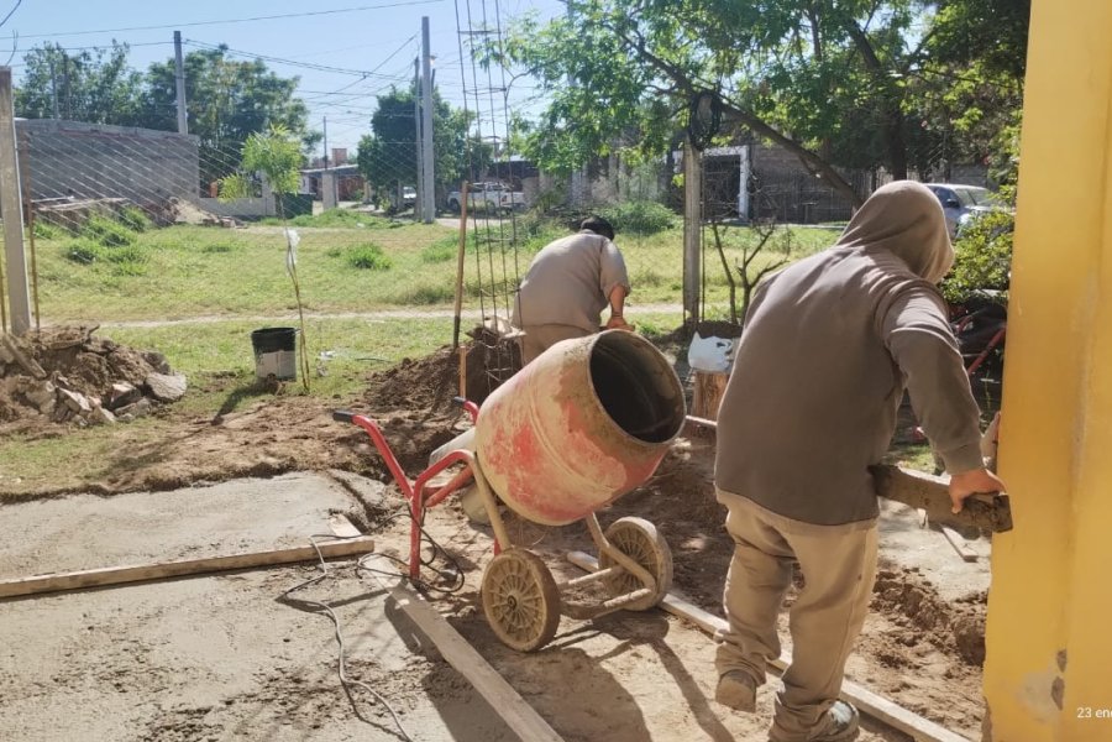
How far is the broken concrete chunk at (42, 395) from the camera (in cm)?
830.5
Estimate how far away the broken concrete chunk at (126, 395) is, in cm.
857.0
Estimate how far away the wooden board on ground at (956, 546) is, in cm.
488.7
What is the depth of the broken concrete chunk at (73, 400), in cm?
818.8
